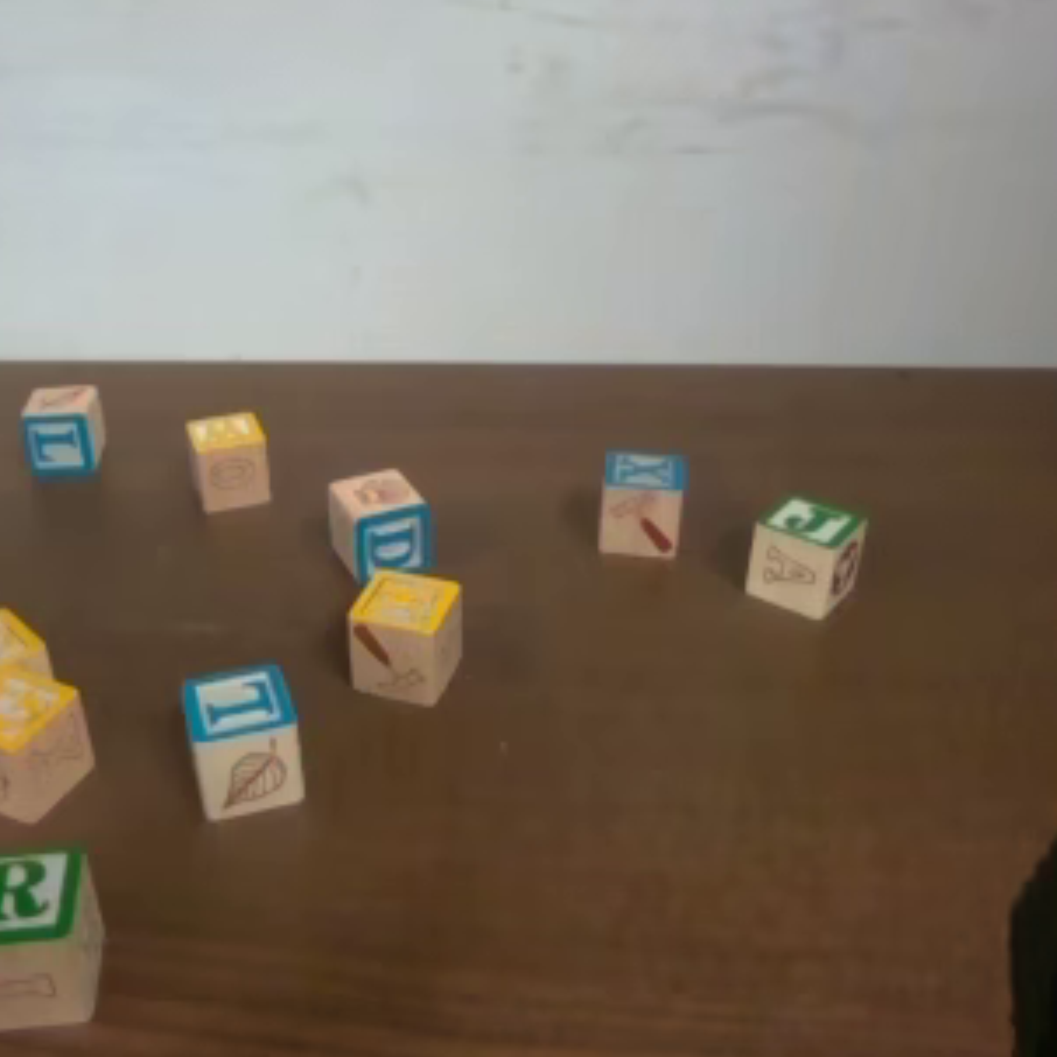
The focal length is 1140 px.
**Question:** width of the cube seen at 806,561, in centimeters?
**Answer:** Approximately 3.9 cm.

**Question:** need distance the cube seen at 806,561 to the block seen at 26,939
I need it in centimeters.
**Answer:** Close to 29.3 cm.

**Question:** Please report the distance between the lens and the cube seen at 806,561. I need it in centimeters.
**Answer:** That's 41.4 cm.

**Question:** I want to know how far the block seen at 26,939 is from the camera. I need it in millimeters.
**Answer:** It's 267 mm away.

